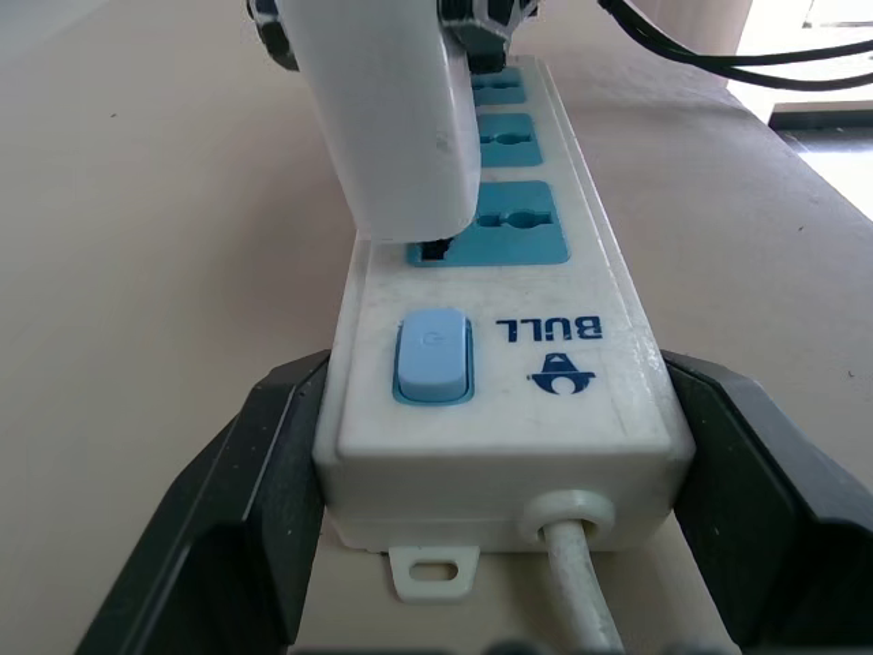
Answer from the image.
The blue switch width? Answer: ~1.2 cm
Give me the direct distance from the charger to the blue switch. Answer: ~3.7 cm
